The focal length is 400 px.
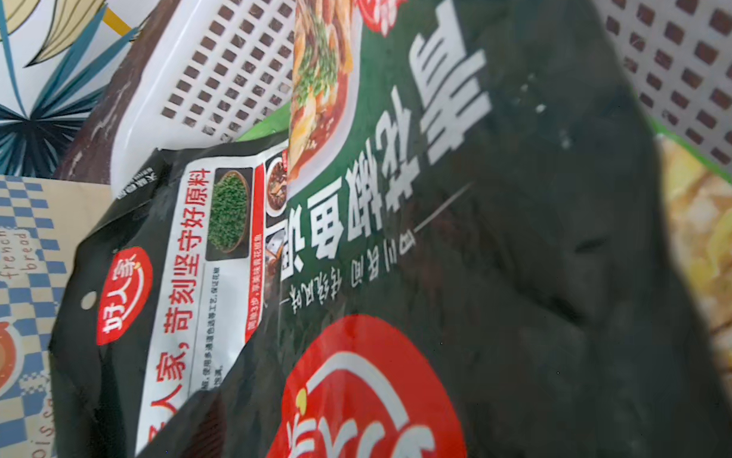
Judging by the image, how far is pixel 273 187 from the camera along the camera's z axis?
24.0 cm

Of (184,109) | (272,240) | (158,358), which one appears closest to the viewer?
(158,358)

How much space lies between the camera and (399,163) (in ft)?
0.304

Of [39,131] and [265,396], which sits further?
[39,131]

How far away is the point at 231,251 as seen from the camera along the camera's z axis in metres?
0.225

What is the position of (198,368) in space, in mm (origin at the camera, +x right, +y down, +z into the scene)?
(-79, 60, 194)

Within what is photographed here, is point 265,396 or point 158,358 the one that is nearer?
point 265,396

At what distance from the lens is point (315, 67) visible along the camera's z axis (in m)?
0.151

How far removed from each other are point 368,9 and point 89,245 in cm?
20.7

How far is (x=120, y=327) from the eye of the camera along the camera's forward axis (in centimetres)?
20.1

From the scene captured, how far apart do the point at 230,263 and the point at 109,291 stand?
0.062 m

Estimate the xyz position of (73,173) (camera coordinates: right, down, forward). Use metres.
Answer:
(-0.431, -0.077, 0.575)

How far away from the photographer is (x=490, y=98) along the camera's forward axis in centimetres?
7.2

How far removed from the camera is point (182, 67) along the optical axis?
236 mm

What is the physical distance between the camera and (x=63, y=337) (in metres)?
0.202

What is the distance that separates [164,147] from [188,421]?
233 millimetres

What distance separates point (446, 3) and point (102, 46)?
605mm

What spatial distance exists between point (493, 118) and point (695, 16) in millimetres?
92

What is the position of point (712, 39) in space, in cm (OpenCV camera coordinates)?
(10.1, -5.2, 11.5)

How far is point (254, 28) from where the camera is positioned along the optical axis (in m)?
0.234

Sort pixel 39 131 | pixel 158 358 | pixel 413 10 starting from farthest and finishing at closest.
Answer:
pixel 39 131
pixel 158 358
pixel 413 10

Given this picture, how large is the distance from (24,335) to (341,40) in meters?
0.260
